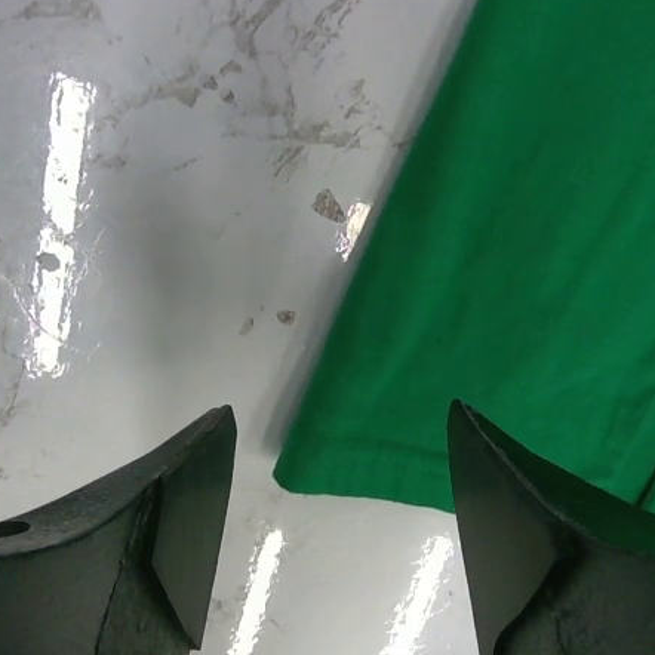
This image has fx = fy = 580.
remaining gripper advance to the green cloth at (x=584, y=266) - 0.055m
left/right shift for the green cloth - 0.077m right
